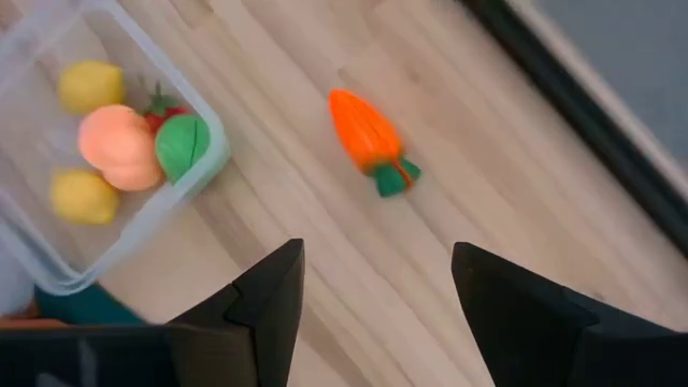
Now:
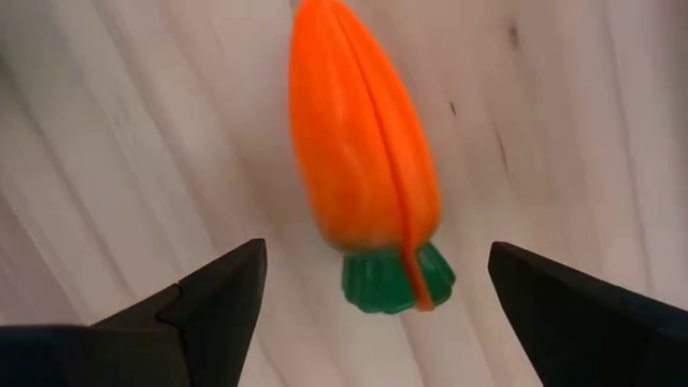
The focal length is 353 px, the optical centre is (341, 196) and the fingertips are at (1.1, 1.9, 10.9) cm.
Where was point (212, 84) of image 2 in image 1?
[304, 136]
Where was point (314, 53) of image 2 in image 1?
[340, 109]
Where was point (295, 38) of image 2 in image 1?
[331, 107]
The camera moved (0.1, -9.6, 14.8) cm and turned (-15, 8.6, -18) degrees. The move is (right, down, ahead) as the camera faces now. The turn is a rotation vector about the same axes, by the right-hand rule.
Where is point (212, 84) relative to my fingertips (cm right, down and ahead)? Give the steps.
Same point in image 1: (304, 136)
Lens distortion: small
With the camera's turn undone = (304, 136) rotated by (15, -8.6, 18) degrees = (283, 14)
Parallax in x = 283 - 212 = 71 px
Pixels from centre = 283 - 341 = -58 px
Depth = (focal length * move right - pixels from centre * move ahead) / parallax = (353 * 0.1 - (-58) * 14.8) / 71 = (35.3 - (-858.4)) / 71 = 893.7 / 71 = 12.6 cm
Right of the camera = (x - centre x) * depth / focal length = (212 - 341) * 12.6 / 353 = -4.6 cm
Down from the camera = (y - centre y) * depth / focal length = (84 - 196) * 12.6 / 353 = -4.0 cm
Offset = (right, down, depth) - fingertips = (-4.6, -4.0, 12.6) - (1.1, 1.9, 10.9) = (-5.7, -5.9, 1.7) cm
Between the fingers? no
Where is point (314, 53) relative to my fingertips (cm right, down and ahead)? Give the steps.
Same point in image 1: (340, 109)
Lens distortion: small
With the camera's turn undone = (340, 109) rotated by (15, -8.6, 18) degrees = (330, -2)
Parallax in y = -2 - 53 = -55 px
Pixels from centre = -2 - 196 = -198 px
Depth = (focal length * move down - pixels from centre * move ahead) / parallax = (353 * (-9.6) - (-198) * 14.8) / (-55) = (-3388.8 - (-2930.4)) / (-55) = -458.4 / (-55) = 8.3 cm
Right of the camera = (x - centre x) * depth / focal length = (314 - 341) * 8.3 / 353 = -0.6 cm
Down from the camera = (y - centre y) * depth / focal length = (53 - 196) * 8.3 / 353 = -3.4 cm
Offset = (right, down, depth) - fingertips = (-0.6, -3.4, 8.3) - (1.1, 1.9, 10.9) = (-1.7, -5.3, -2.6) cm
Between the fingers? no
